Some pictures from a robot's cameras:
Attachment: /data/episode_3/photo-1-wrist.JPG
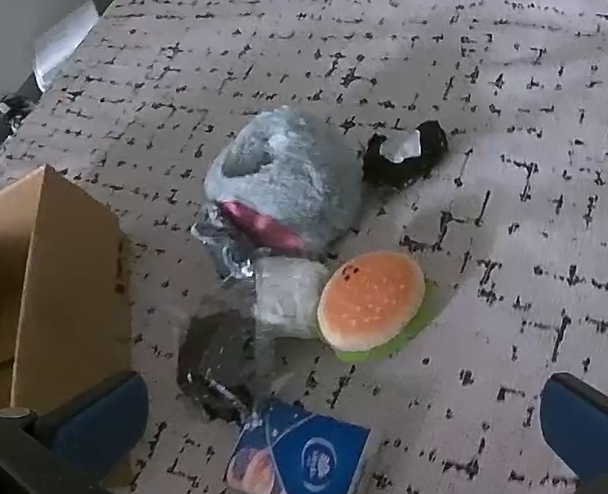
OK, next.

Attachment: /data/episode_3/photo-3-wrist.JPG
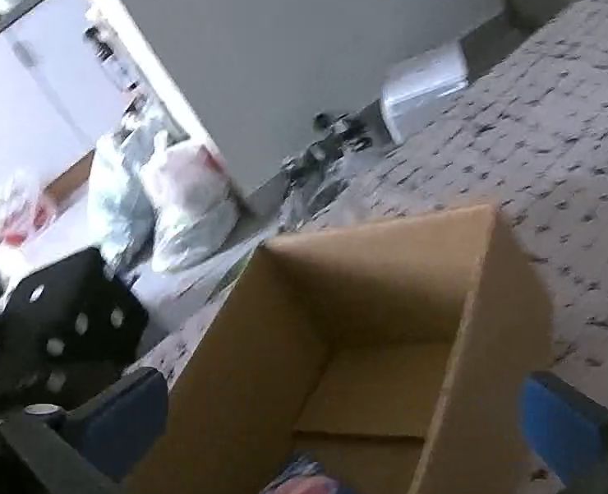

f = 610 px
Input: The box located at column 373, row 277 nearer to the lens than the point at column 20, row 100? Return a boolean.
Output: true
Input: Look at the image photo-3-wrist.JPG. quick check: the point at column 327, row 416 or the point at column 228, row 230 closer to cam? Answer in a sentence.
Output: The point at column 327, row 416 is closer to the camera.
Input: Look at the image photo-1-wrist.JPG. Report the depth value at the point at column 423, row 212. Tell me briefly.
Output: Maybe 13.6 inches.
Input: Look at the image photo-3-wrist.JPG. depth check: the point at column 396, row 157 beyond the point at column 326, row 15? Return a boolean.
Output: false
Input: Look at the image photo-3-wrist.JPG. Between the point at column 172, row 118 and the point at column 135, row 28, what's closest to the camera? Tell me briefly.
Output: The point at column 135, row 28, it seems.
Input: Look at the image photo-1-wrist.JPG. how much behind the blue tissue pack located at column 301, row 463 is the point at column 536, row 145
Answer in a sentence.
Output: My estimate is 2.1 inches.
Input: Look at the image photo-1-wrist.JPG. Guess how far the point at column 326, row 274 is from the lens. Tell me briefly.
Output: 12.9 inches or so.
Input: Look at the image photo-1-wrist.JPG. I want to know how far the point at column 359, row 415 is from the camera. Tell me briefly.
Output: 12.1 inches.
